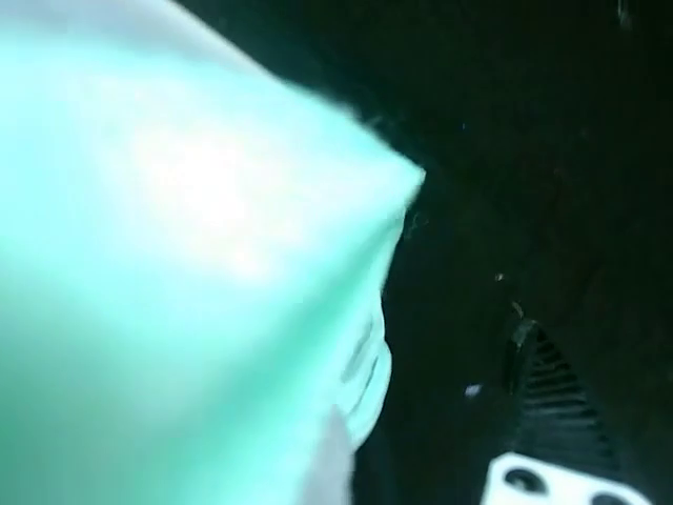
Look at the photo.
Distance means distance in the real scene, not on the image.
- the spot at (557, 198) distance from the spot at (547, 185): 6 mm
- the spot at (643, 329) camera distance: 183 mm
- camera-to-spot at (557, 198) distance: 189 mm
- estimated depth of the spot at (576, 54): 190 mm
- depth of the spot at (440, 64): 197 mm
